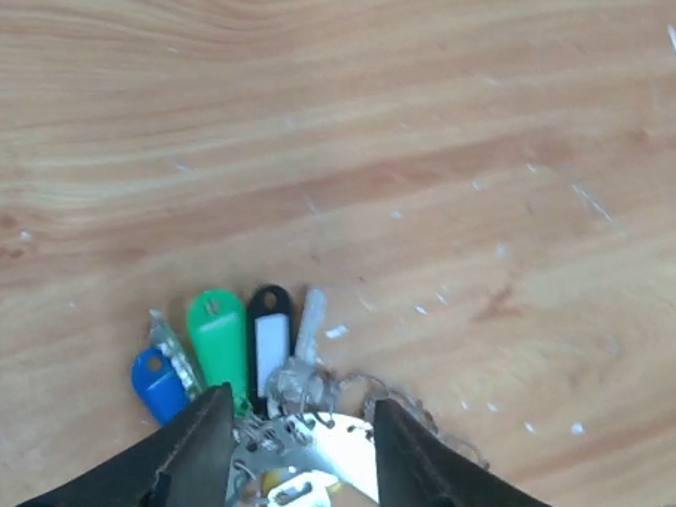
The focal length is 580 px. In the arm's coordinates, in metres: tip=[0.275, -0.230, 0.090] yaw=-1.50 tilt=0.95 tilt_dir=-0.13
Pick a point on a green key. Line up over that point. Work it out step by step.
Green key: pixel (215, 315)
Where the gripper would land: (249, 393)
Offset right in the image: about -0.014 m
Offset up in the image: about 0.028 m
Image right, in the arm's axes = (cos(yaw), sin(yaw)) = (cos(-1.50), sin(-1.50)) = (0.071, -0.997)
Image up, in the arm's axes = (-sin(yaw), cos(yaw)) = (0.997, 0.071)
Move = offset right * image right + offset up * image up = -0.014 * (0.071, -0.997) + 0.028 * (0.997, 0.071) = (0.027, 0.016) m
Goal = tip + move = (0.275, -0.230) + (0.027, 0.016) = (0.302, -0.214) m
Length of the move = sqrt(0.027^2 + 0.016^2) = 0.031 m
Lined up to begin with (within 0.02 m)? 0.031 >= 0.02, so no
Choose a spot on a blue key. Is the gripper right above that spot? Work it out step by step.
Blue key: pixel (155, 382)
Where the gripper would land: (249, 393)
Offset right in the image: about -0.034 m
Offset up in the image: about 0.003 m
Image right, in the arm's axes = (cos(yaw), sin(yaw)) = (cos(-1.50), sin(-1.50)) = (0.071, -0.997)
Image up, in the arm's axes = (-sin(yaw), cos(yaw)) = (0.997, 0.071)
Move = offset right * image right + offset up * image up = -0.034 * (0.071, -0.997) + 0.003 * (0.997, 0.071) = (0.001, 0.034) m
Goal = tip + move = (0.275, -0.230) + (0.001, 0.034) = (0.276, -0.196) m
Length of the move = sqrt(0.001^2 + 0.034^2) = 0.034 m
Lined up (within 0.02 m)? 0.034 >= 0.02, so no
